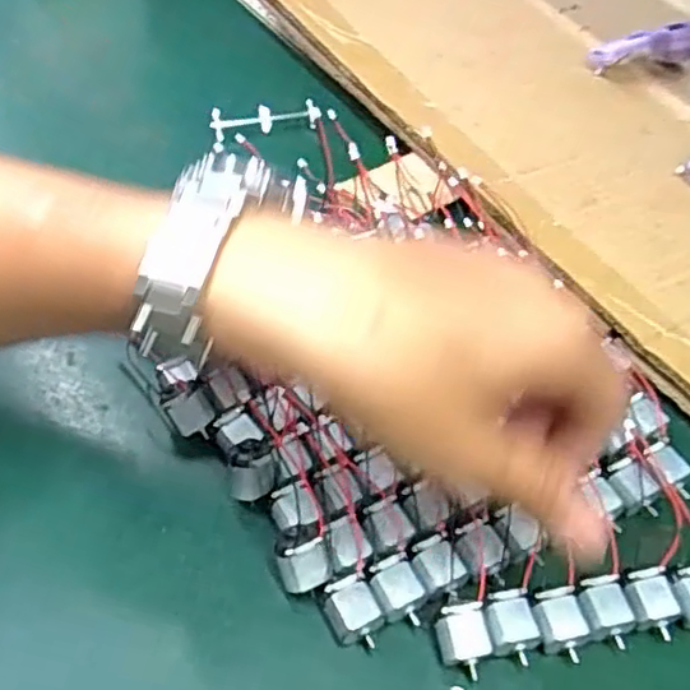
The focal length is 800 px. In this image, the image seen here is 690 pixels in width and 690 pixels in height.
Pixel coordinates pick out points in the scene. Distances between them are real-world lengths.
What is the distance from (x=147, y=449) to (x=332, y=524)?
0.096m

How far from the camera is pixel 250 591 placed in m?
0.330

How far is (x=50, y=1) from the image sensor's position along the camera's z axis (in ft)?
2.335

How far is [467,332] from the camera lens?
23.9 centimetres

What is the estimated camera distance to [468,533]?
0.338 meters

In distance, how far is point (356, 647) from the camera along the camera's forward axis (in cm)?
31.7

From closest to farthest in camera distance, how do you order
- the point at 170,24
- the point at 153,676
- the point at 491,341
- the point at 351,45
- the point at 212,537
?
1. the point at 491,341
2. the point at 153,676
3. the point at 212,537
4. the point at 351,45
5. the point at 170,24

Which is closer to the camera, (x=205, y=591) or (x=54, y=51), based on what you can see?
(x=205, y=591)

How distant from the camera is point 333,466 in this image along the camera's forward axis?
35.0cm

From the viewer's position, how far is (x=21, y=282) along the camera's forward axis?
0.275 metres

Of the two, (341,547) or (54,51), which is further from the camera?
(54,51)

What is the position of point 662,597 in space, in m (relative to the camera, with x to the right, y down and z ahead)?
(0.126, 0.100, 0.328)

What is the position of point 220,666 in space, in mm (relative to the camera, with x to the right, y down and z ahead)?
(-48, 123, 313)

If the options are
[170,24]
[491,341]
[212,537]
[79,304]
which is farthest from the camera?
[170,24]

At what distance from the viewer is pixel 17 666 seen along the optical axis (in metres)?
0.306

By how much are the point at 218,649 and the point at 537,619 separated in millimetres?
124

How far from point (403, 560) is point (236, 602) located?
0.069 meters

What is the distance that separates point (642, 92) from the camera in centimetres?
58.3

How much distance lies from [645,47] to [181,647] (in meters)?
0.518

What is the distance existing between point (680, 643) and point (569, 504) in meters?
0.094

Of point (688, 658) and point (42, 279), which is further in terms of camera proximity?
point (688, 658)

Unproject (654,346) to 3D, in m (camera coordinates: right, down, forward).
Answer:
(0.155, 0.000, 0.408)

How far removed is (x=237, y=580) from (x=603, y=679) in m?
0.146
